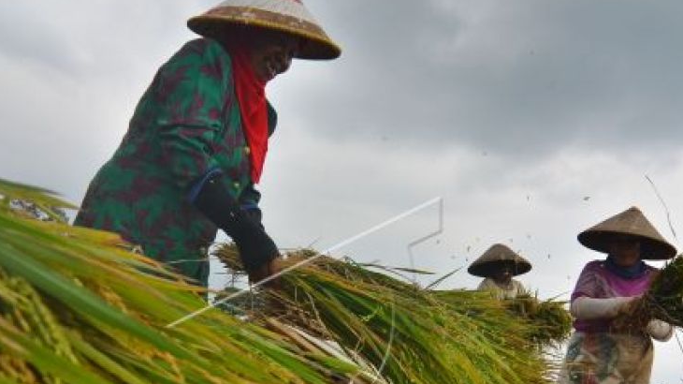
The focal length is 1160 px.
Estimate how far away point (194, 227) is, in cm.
343.3
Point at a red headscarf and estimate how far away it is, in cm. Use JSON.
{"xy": [251, 108], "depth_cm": 359.0}
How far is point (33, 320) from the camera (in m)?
1.577
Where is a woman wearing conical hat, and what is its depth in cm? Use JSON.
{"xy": [207, 136], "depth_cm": 326.9}
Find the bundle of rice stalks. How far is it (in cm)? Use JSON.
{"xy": [427, 349], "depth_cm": 292.4}
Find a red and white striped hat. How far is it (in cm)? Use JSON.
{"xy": [269, 15], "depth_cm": 350.6}
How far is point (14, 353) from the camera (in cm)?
151.8
